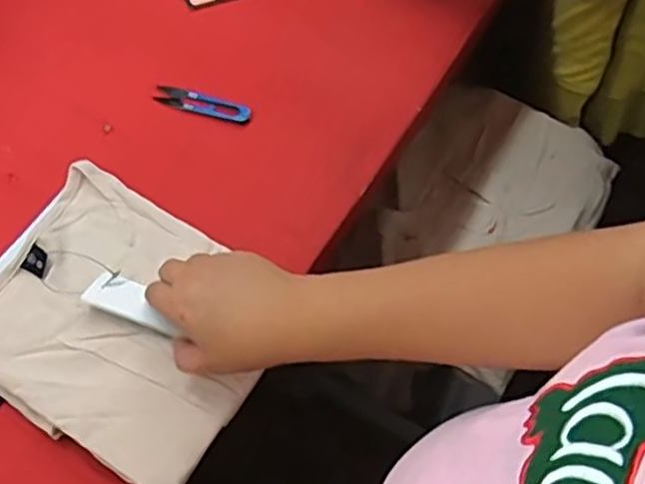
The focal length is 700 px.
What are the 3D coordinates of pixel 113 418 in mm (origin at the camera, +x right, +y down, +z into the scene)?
(-169, 143, 559)

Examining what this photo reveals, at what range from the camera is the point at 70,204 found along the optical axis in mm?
647

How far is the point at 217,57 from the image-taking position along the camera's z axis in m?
0.744

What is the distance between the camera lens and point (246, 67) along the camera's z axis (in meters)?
0.739

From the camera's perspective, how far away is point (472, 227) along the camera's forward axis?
914 millimetres

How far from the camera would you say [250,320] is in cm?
49.1

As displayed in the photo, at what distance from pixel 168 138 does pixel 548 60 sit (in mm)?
592

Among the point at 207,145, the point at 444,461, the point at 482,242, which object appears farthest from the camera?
the point at 482,242

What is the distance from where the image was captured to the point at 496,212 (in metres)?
0.921

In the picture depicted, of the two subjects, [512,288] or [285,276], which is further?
[285,276]

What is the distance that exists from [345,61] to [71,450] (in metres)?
0.468

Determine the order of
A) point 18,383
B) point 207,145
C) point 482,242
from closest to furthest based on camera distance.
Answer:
point 18,383, point 207,145, point 482,242

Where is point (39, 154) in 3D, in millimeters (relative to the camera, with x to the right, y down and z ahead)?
(-284, -88, 692)

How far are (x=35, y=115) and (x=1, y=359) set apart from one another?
0.873ft

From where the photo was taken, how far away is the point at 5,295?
23.87 inches

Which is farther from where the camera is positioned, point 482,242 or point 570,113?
point 570,113

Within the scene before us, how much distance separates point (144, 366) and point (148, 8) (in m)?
0.415

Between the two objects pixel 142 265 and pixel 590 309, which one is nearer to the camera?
pixel 590 309

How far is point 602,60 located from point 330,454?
2.667ft

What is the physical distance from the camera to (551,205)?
3.039ft

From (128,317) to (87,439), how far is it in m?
0.101

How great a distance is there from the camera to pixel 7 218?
2.159 ft

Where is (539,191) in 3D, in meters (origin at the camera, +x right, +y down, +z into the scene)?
(0.284, -0.067, 0.935)
